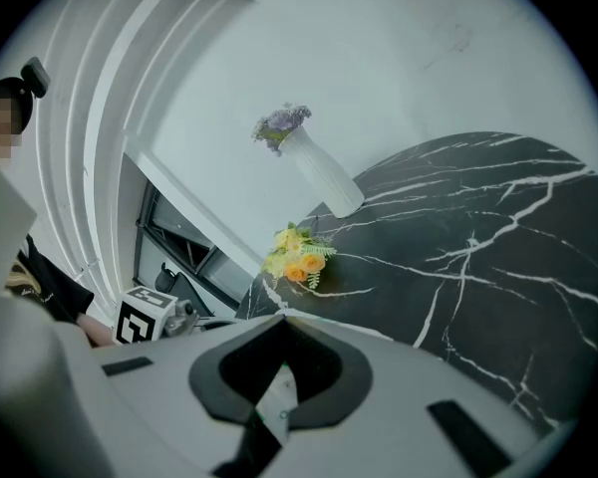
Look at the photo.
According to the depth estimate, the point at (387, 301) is 0.152 metres from the camera.
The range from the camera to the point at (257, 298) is 0.404 metres.
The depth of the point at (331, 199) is 0.366 metres.
